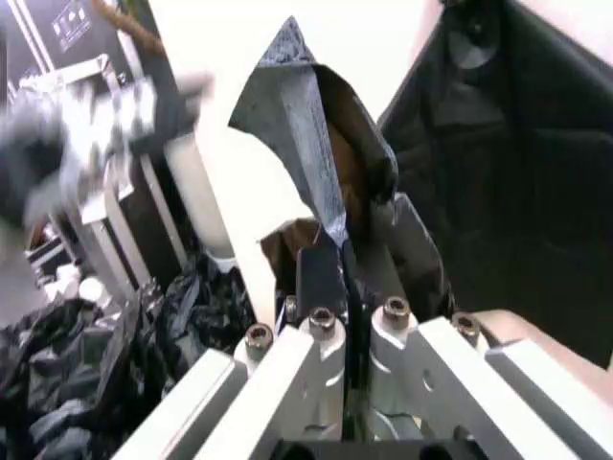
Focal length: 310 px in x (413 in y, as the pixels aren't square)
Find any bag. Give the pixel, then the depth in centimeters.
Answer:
(306, 145), 12.1 centimeters
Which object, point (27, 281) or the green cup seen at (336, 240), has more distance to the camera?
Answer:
no green cup in this image
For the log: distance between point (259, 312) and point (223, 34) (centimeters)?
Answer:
around 54.9 centimeters
